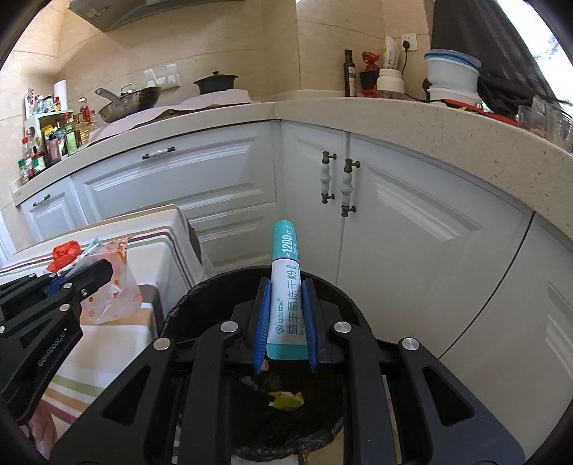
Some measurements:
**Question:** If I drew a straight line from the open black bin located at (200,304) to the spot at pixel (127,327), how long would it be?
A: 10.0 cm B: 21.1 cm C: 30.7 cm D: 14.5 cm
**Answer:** D

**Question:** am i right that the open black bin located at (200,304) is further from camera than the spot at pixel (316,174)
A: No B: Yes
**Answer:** A

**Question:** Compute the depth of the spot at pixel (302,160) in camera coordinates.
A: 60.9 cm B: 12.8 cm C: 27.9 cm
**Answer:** A

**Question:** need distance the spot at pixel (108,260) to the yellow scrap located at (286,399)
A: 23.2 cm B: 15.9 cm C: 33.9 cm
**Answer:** C

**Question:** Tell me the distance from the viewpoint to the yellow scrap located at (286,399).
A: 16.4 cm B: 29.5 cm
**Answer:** B

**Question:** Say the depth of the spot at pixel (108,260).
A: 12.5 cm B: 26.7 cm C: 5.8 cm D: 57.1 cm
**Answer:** A

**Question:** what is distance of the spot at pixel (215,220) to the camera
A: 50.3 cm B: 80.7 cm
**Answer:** B

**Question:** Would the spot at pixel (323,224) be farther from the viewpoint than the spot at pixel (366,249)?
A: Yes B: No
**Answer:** A

